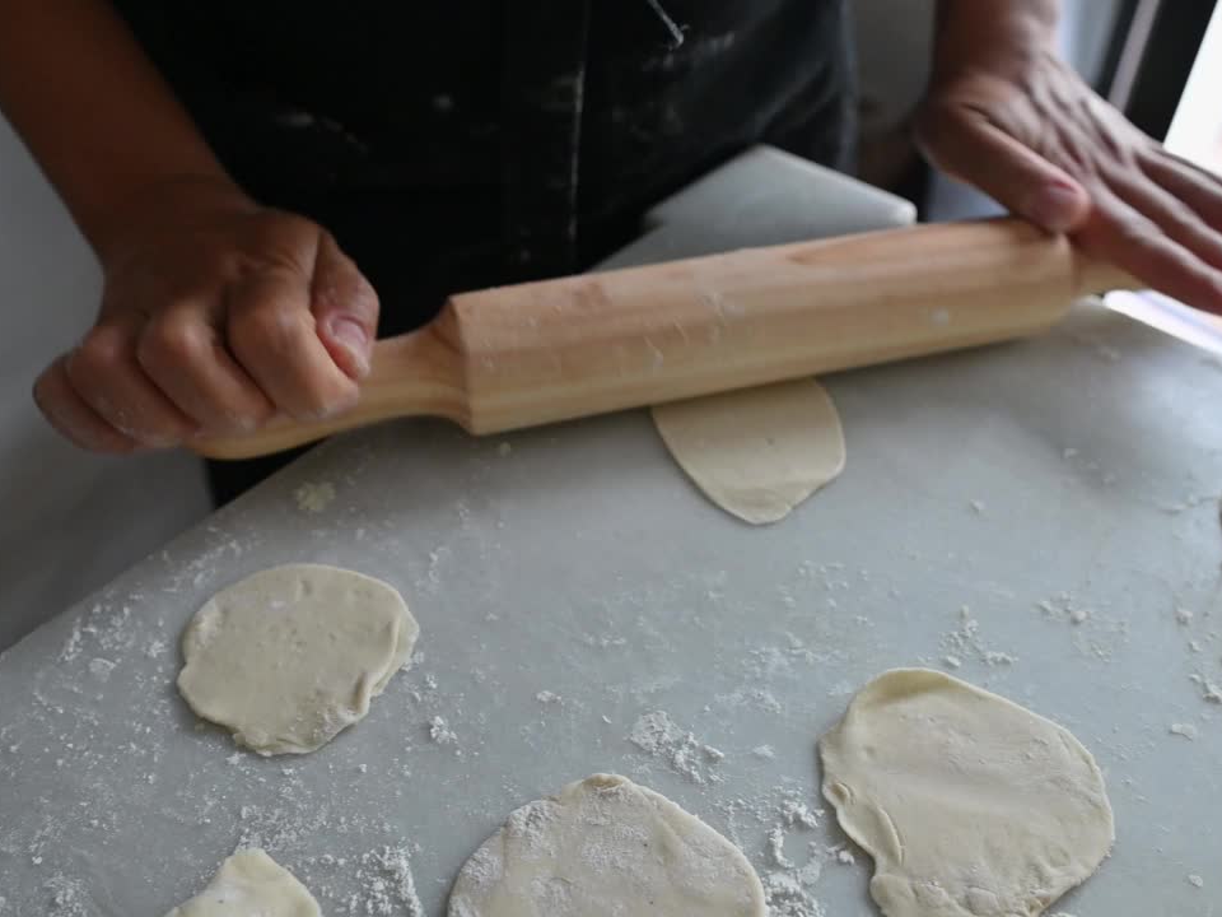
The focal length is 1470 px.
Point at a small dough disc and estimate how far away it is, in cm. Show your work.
Location: (294, 655)
Opposite edges: (181, 692), (411, 615)
Size in the image = √((411 − 181)² + (692 − 615)²) = 243 px
Physical size ≈ 7.3 cm
Distance from the camera = focal length × physical size / size in the image = 1470 × 7.3 / 243 = 44.2 cm
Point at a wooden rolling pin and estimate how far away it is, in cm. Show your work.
Location: (709, 325)
Opposite edges: (201, 442), (1120, 273)
Size in the image = √((1120 − 201)² + (442 − 273)²) = 934 px
Physical size ≈ 32.4 cm
Distance from the camera = focal length × physical size / size in the image = 1470 × 32.4 / 934 = 51.0 cm
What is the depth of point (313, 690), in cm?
43.6
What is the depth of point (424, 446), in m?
0.51
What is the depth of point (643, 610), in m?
0.46
